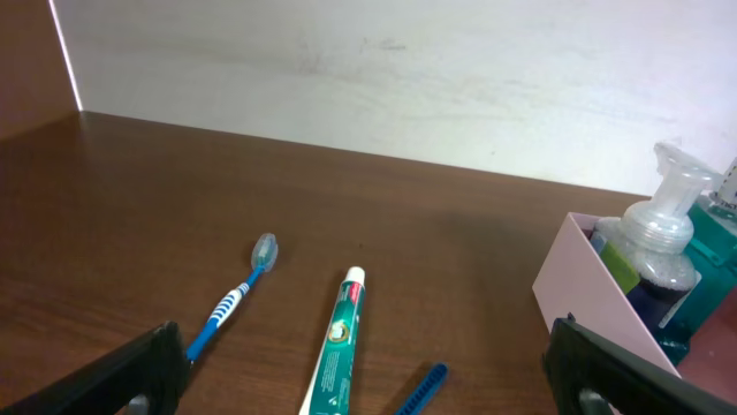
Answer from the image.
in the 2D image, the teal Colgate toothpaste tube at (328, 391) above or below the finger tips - below
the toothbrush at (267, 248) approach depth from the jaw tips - 22.9 centimeters
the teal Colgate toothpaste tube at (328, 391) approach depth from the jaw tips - 9.6 centimeters
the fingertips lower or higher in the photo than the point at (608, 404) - higher
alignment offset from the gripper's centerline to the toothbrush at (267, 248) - left by 9.6 centimeters, down by 11.7 centimeters
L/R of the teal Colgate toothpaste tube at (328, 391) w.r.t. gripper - left
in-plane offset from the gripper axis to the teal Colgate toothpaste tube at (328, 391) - left by 2.6 centimeters, down by 14.4 centimeters
